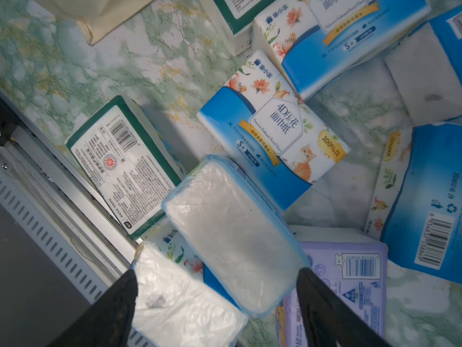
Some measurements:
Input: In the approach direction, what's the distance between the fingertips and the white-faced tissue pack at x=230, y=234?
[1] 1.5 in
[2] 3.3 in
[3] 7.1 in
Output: 1
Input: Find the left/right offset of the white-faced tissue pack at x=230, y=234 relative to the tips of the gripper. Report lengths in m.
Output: right: 0.012 m
